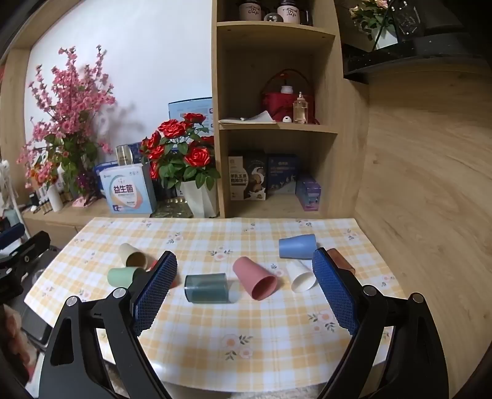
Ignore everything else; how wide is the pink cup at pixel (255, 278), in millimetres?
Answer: 66 millimetres
